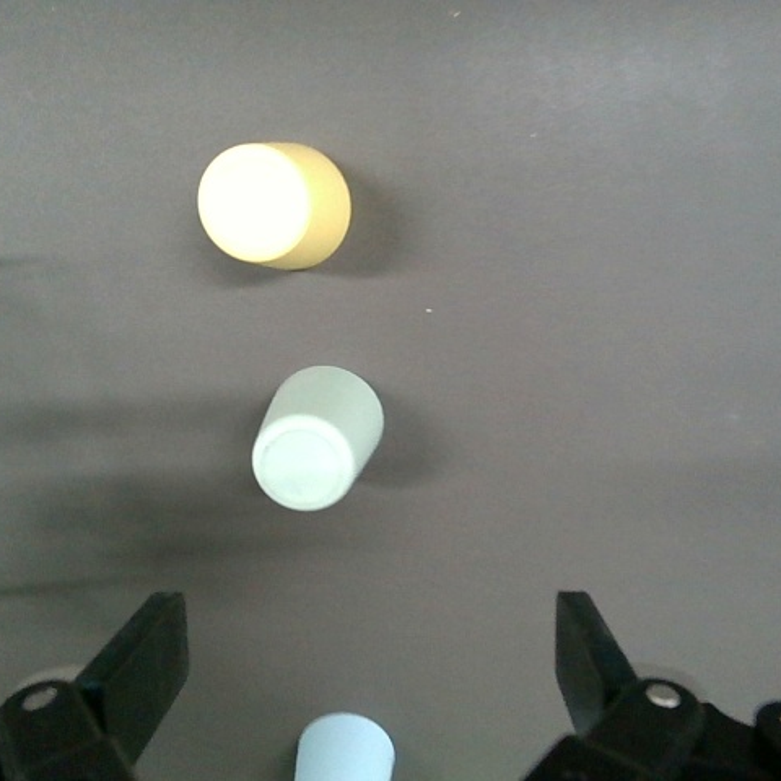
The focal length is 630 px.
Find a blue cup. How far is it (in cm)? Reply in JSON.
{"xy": [347, 752], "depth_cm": 46.1}
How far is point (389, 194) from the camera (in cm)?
38.7
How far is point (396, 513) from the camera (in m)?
0.443
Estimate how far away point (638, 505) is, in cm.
43.8
